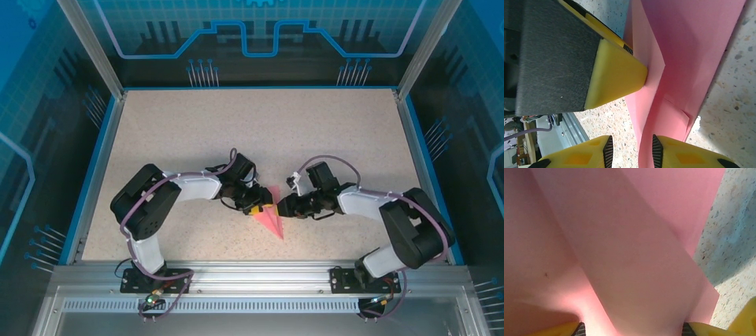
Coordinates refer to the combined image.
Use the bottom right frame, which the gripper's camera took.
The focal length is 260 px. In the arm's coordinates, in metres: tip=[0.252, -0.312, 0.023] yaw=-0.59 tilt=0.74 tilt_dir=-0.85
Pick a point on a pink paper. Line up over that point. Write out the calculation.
Pink paper: at (616, 214)
Where the gripper would land: (620, 321)
Error right in the image ≈ 0.004 m
Error up in the image ≈ 0.045 m
Image right, in the arm's axes = (cos(yaw), sin(yaw)) = (cos(-0.59), sin(-0.59)) = (0.831, -0.556)
Image up, in the arm's axes = (-sin(yaw), cos(yaw)) = (0.556, 0.831)
Move = error right × image right + error up × image up = 0.004 × (0.831, -0.556) + 0.045 × (0.556, 0.831) = (0.028, 0.035) m
Target = tip + move = (0.252, -0.312) + (0.028, 0.035) = (0.280, -0.277) m
Distance to move = √(0.028² + 0.035²) = 0.045 m
Lined up before moving (within 0.02 m)? 0.045 ≥ 0.02, so no
